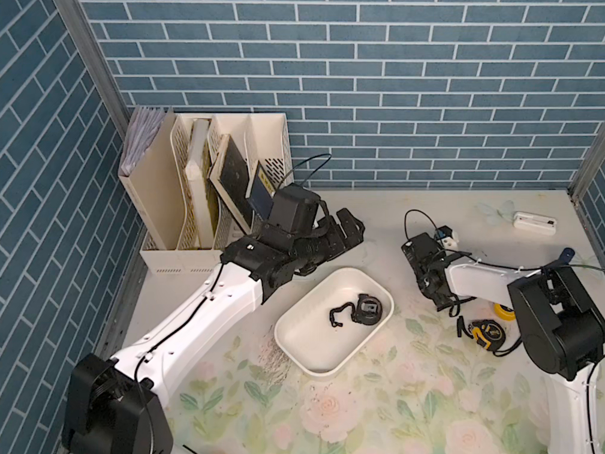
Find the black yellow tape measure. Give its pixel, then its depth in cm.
(488, 333), 92.4 cm
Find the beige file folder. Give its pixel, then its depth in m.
(149, 171), 0.878 m
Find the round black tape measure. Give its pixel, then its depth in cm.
(368, 309), 95.7 cm
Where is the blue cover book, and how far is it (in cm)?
(262, 191), 106.1 cm
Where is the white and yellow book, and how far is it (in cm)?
(200, 173), 89.9 cm
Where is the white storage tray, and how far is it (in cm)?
(327, 327), 96.4 cm
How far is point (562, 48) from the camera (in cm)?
95.8
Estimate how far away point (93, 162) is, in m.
0.979
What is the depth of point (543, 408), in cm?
86.4
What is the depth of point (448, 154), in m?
1.178
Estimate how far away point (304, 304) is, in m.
0.942
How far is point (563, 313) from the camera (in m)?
0.593
